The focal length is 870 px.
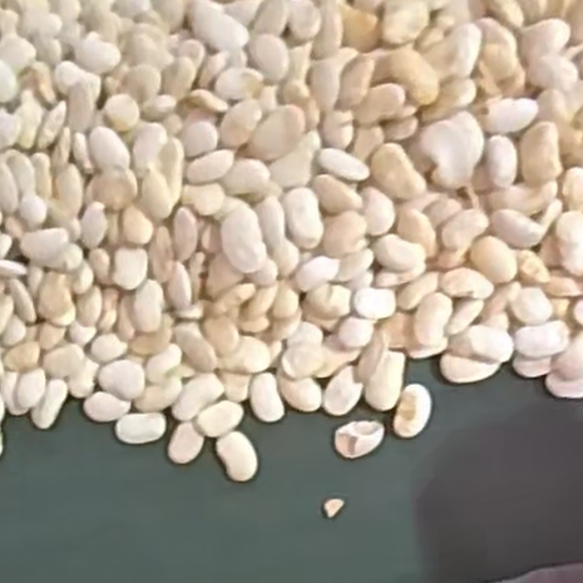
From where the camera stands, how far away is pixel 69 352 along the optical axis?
1.401 ft

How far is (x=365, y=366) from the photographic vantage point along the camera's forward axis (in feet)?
1.356

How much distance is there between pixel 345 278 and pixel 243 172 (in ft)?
0.222

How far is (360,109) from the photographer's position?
41.4 cm

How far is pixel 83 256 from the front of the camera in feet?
1.392

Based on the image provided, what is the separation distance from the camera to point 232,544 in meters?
0.408

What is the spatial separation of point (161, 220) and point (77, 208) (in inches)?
1.77

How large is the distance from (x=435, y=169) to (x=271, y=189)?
73 mm

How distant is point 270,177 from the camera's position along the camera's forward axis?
16.24 inches

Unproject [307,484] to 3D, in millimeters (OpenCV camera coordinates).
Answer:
(8, 92, 411)

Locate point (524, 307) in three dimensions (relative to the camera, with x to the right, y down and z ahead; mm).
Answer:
(104, 9, 412)

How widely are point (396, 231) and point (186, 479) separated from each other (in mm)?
154

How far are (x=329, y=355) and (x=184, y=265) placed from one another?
0.081 metres

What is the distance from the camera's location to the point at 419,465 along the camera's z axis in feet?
1.322

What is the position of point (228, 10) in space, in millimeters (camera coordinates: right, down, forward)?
(-31, -129, 433)

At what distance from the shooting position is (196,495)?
1.363 feet

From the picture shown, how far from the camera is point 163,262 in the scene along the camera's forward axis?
41.9 cm

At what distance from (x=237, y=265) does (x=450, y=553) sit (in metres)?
0.166
